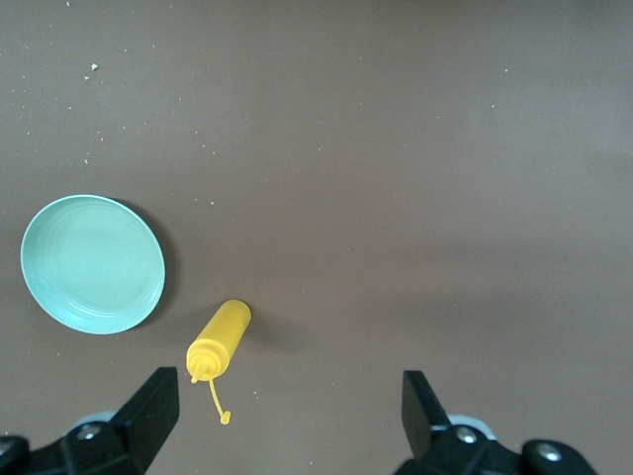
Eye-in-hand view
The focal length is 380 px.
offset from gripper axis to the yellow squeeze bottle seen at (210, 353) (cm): left by 10.3, down by 9.1
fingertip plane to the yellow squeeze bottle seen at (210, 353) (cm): 23.7
